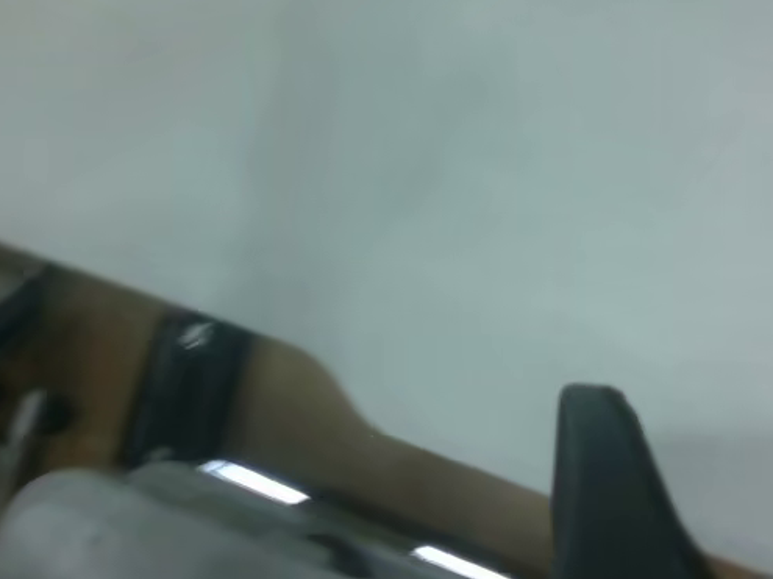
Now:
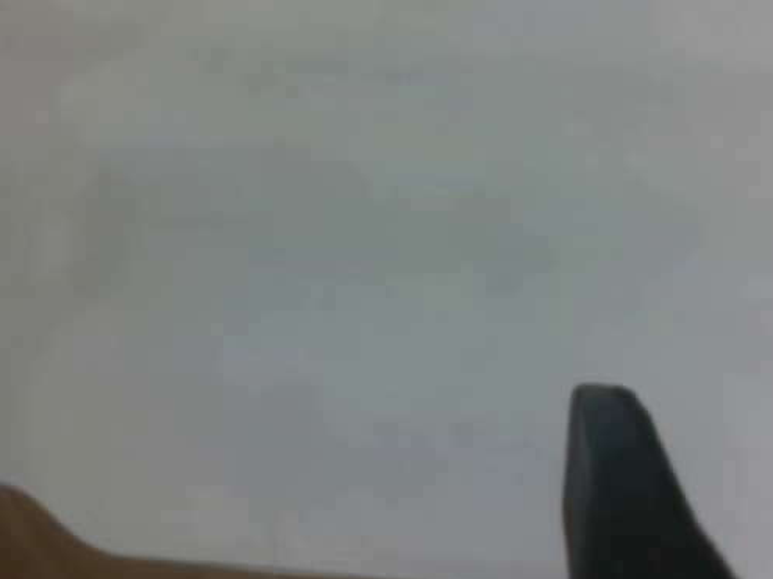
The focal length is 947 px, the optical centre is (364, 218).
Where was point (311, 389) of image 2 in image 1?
[587, 337]
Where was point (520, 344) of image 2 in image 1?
out of view
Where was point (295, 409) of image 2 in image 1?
[568, 353]
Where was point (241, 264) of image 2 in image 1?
[536, 196]
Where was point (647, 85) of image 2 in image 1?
out of view
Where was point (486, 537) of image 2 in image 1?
[739, 521]
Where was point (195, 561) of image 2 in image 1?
[455, 468]
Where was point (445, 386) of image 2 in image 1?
[728, 364]
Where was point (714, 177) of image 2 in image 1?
out of view
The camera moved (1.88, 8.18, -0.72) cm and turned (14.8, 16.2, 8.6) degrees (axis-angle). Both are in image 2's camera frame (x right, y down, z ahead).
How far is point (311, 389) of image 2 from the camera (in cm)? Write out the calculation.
Match in image 1: (587, 337)
Lens distortion: small
With the camera's turn undone = (587, 337) rotated by (-14.8, -16.2, -8.6) degrees = (355, 576)
Shift in y = 576 − 389 = 187 px
Pixels from centre = 576 − 218 = 358 px
Depth = (focal length × move down − pixels from centre × move ahead) / shift = (947 × 8.18 − 358 × (-0.72)) / 187 = (7746.46 − (-257.76)) / 187 = 8004.22 / 187 = 42.8 cm
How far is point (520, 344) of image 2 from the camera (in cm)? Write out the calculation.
Match in image 1: out of view, so can't triangulate
Estimated depth ≈ 43.5 cm
